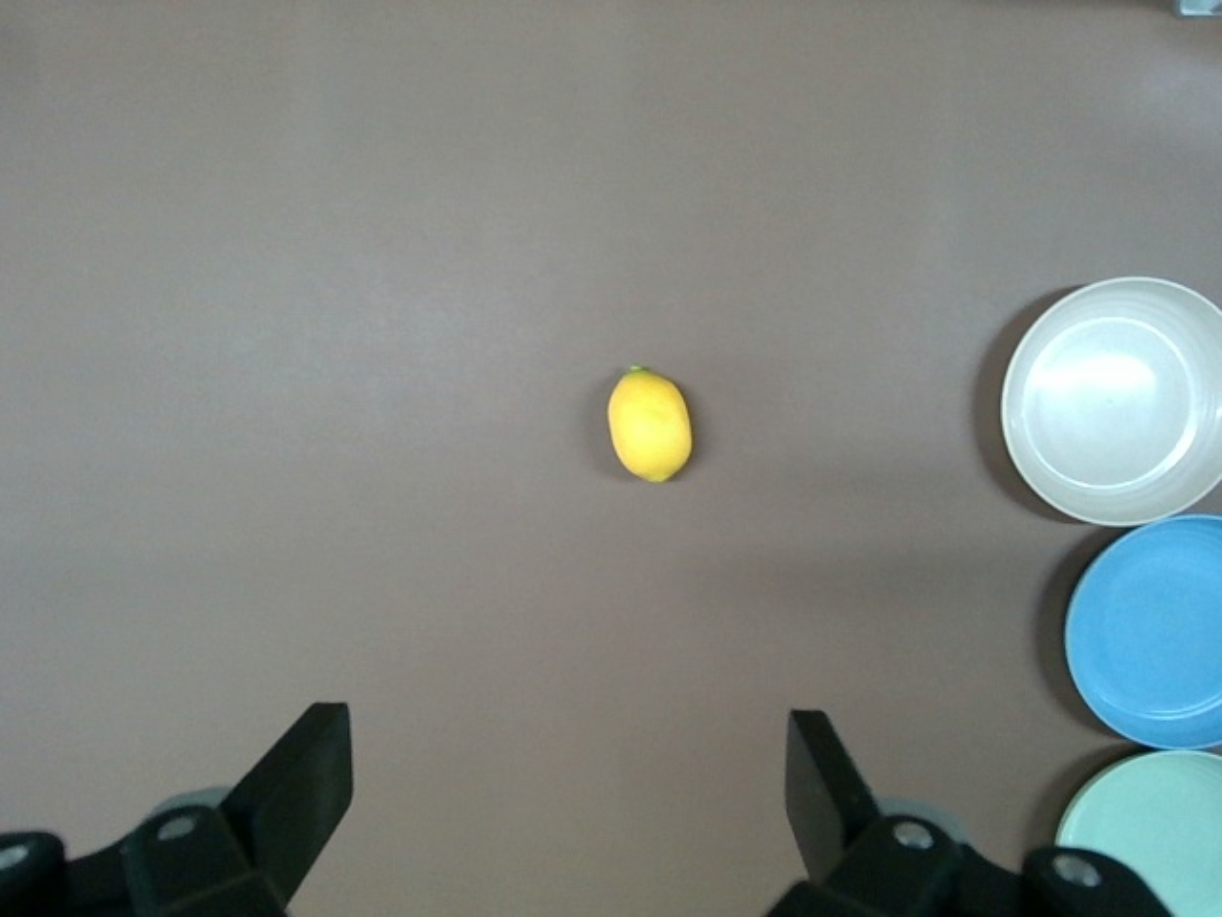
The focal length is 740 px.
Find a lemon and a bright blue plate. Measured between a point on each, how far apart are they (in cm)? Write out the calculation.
Lemon: at (652, 423), depth ≈ 56.0 cm
Bright blue plate: at (1150, 631), depth ≈ 61.4 cm
Offset across the image ≈ 45.4 cm
Depth offset = 61.4 - 56.0 = 5.4 cm
Distance = √(offset across the image² + depth offset²) = √(45.4² + 5.4²) = 45.7 cm
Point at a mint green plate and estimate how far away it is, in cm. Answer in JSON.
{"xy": [1150, 837], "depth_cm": 62.9}
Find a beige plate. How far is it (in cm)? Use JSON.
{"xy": [1117, 404], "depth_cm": 59.5}
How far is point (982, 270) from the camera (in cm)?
59.9
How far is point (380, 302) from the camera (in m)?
0.615
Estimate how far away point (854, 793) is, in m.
0.117
